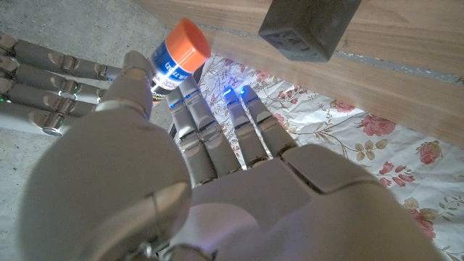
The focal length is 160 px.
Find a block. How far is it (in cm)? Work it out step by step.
Position in the image: (308, 26)
Edges: (259, 31), (344, 31)
Size in the image = 344 − 259 = 85 px
Real size ≈ 7.6 cm
Distance = focal length × real size ÷ size in the image = 160 × 7.6 ÷ 85 = 14.3 cm
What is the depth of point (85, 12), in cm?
55.0
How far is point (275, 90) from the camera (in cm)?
57.6
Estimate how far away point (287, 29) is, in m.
0.135
